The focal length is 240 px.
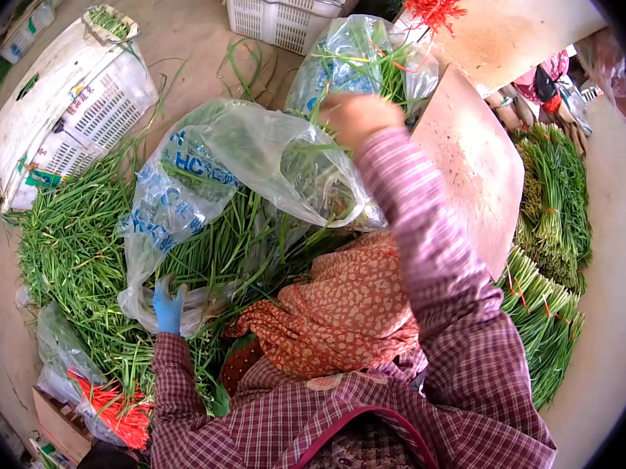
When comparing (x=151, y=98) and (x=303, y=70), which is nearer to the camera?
(x=303, y=70)

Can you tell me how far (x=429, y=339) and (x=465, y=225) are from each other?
260mm

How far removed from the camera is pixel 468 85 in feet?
1.52

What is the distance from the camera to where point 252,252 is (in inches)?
22.64

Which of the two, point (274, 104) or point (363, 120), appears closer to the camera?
point (363, 120)

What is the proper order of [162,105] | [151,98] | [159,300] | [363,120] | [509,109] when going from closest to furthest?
[363,120], [159,300], [151,98], [162,105], [509,109]

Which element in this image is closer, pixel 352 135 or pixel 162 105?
pixel 352 135

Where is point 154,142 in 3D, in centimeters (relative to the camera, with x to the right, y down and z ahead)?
(-53.4, -31.2, 63.8)

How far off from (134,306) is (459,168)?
2.555 feet

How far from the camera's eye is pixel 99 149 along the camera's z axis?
1.675 ft

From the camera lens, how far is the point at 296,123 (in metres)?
0.41

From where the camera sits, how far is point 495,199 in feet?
1.54

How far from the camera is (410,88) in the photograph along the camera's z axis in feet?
1.42

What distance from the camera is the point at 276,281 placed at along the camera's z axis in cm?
63.3

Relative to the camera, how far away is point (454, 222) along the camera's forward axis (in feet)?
0.81

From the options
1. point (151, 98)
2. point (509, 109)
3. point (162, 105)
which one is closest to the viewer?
point (151, 98)

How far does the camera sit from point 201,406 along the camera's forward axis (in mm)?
332

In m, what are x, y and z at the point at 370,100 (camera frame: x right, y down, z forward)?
(0.068, -0.152, 0.238)

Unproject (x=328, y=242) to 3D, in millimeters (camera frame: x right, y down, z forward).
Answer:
(42, 22, 640)

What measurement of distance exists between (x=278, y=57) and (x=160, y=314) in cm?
92.2

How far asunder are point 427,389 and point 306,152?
0.47 m

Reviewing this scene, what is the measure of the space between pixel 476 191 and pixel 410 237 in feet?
1.12

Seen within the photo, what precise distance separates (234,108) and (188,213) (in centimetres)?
26.9
